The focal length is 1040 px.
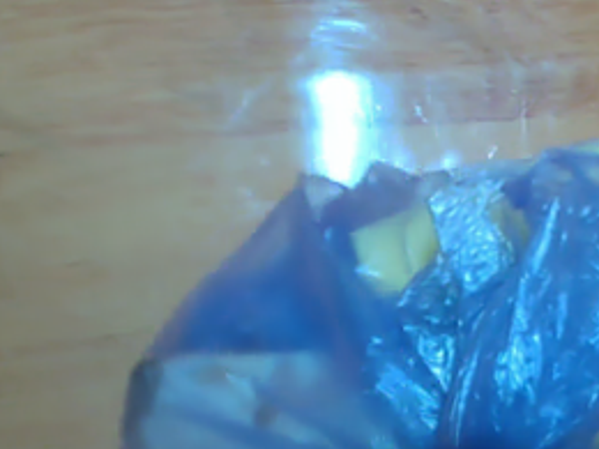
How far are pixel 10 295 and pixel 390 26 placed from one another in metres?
0.194

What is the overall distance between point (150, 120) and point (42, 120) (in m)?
0.046

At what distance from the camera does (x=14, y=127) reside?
0.441m

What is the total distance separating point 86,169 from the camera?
1.439 ft

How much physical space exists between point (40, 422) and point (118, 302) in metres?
0.060

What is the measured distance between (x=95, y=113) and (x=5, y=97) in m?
0.039

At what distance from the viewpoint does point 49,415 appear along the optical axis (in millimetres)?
435

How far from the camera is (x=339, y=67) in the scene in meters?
0.433

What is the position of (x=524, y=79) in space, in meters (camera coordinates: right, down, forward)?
(0.092, -0.059, 0.428)

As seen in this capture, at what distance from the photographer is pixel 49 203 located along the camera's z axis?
1.440 ft

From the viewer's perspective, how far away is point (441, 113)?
1.409 ft

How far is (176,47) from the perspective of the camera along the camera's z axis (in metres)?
0.438

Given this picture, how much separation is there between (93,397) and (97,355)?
0.018 metres

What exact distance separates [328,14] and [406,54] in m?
0.036

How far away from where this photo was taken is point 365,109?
43.2 centimetres

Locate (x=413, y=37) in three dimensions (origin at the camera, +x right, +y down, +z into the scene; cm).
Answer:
(4.7, -7.6, 43.1)

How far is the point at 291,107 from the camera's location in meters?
0.434

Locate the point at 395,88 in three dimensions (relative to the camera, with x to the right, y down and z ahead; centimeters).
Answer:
(3.9, -5.6, 43.1)
